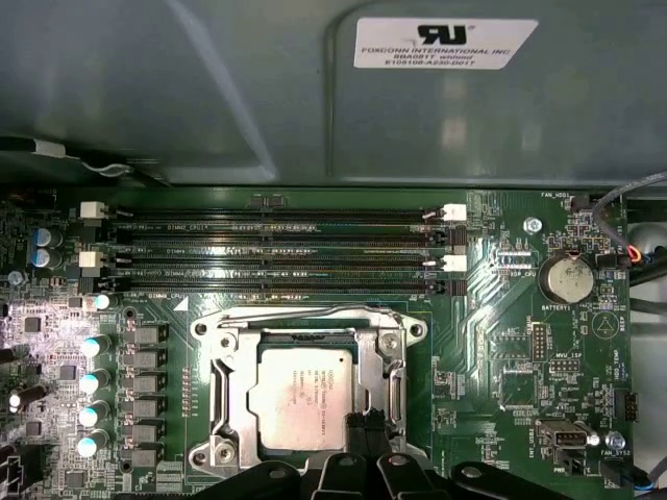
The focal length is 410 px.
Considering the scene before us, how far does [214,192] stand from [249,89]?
9.3 centimetres

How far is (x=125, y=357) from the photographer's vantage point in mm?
179

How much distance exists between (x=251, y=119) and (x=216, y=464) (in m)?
0.14

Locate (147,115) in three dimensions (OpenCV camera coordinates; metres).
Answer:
(-0.053, -0.040, 0.117)

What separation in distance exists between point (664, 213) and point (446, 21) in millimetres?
195

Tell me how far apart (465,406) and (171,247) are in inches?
5.76

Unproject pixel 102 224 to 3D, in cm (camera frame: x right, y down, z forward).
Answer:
(-9.4, -1.3, 16.9)

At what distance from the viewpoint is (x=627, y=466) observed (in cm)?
17.2

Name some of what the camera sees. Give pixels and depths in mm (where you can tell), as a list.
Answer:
- cpu cover (230, 368): 176 mm
- coin battery (568, 279): 176 mm
- thin wire lever (302, 310)

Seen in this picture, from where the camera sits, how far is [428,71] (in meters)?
0.09

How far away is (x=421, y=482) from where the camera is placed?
0.10m

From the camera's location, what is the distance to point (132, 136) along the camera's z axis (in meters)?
0.14

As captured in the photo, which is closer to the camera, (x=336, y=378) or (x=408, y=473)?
(x=408, y=473)

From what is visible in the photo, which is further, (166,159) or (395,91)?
(166,159)

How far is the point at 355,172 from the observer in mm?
166

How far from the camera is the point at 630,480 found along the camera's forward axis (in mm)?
164

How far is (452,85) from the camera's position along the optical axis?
0.298ft

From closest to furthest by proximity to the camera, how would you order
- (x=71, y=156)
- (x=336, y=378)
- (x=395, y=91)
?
1. (x=395, y=91)
2. (x=71, y=156)
3. (x=336, y=378)
